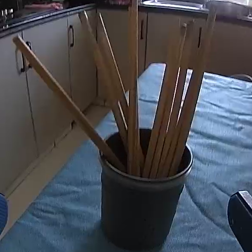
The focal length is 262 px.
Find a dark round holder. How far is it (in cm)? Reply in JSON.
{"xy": [142, 198], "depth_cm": 19.8}
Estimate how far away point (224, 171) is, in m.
0.343
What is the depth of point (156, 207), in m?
0.207
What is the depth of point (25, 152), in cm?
125.3
